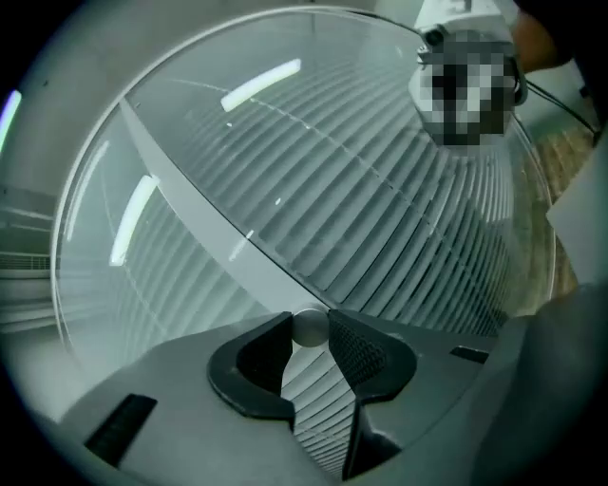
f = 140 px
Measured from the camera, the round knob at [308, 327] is 9.6 centimeters away.
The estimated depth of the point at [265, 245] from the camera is 14.8 centimeters.
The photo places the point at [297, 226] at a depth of 15.2 centimeters.
